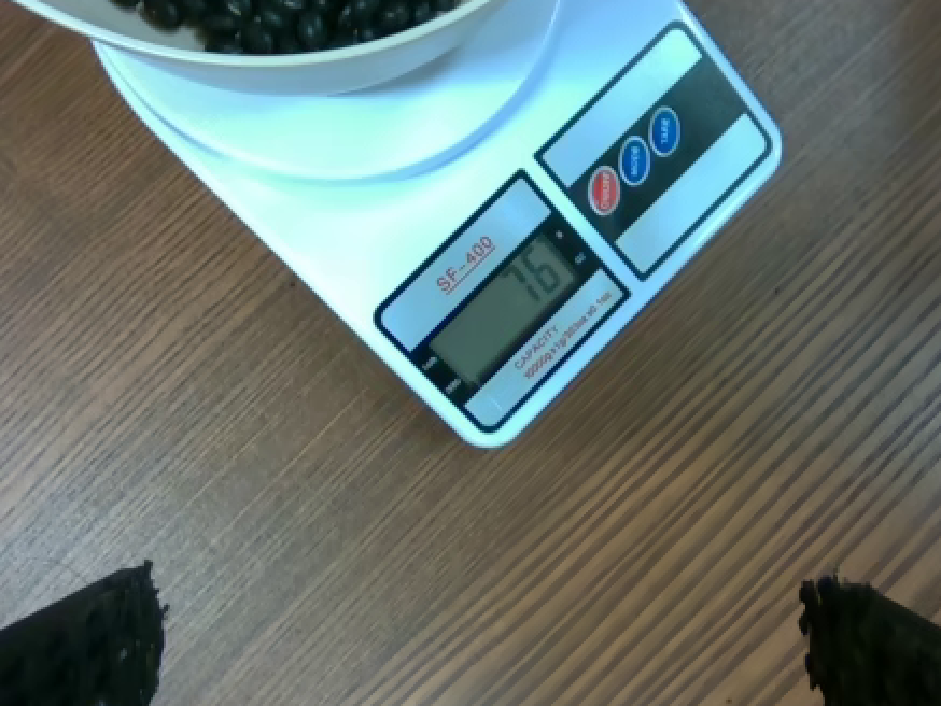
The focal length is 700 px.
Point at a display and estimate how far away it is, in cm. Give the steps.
Location: (535, 278)
Edge pixels: (451, 365), (558, 254)
Size in pixels = √((558 - 451)² + (365 - 254)²) = 154 px
Physical size ≈ 5.0 cm
Distance = focal length · physical size / size in pixels = 700 · 5.0 / 154 = 22.7 cm
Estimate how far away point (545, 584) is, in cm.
25.2
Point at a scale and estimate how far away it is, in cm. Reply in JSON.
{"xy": [487, 199], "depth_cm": 22.1}
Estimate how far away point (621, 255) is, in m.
0.23
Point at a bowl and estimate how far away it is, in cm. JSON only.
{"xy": [382, 65], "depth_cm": 15.0}
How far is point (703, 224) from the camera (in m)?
0.24
